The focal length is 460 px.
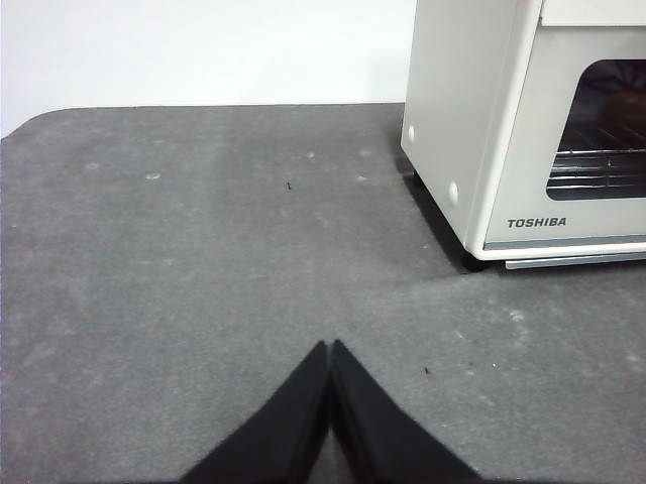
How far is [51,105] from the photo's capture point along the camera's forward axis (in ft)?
2.197

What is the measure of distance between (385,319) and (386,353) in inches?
1.21

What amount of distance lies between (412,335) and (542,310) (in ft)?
0.316

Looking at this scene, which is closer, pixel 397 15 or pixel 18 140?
pixel 18 140

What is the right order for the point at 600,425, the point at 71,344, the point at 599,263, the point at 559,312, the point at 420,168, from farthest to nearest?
1. the point at 420,168
2. the point at 599,263
3. the point at 559,312
4. the point at 71,344
5. the point at 600,425

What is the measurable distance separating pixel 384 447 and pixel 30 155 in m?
0.592

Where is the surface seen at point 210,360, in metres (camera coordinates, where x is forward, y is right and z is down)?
(0.274, -0.072, 0.071)

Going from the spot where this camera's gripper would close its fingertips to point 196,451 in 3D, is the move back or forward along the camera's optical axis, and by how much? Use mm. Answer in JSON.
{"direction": "forward", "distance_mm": 103}

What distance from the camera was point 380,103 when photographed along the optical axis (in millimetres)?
722

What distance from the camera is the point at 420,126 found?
0.423 metres

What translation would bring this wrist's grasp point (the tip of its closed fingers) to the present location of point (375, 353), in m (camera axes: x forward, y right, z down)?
(0.158, 0.027, 0.038)

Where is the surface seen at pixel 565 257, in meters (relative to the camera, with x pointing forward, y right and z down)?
(0.335, 0.171, 0.011)

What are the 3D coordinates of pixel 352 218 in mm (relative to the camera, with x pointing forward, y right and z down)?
(420, 20, -22)

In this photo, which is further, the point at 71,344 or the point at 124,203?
the point at 124,203

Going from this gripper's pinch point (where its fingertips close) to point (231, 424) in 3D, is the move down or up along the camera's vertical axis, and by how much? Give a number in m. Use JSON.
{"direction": "down", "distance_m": 0.064}

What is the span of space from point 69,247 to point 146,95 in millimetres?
381

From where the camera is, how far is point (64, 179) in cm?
47.8

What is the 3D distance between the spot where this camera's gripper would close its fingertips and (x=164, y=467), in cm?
14.6

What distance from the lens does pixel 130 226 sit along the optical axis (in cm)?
40.2

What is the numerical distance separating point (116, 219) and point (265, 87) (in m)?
0.363

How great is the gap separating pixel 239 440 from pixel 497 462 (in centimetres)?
18.8

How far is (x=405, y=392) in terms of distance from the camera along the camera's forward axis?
0.257 meters

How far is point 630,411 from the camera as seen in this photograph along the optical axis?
24.7 centimetres

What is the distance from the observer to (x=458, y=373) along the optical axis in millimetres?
269

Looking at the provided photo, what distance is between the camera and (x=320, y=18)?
64.6 centimetres

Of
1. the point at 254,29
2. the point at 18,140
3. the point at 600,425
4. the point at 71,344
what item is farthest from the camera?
the point at 254,29

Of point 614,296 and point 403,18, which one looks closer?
point 614,296
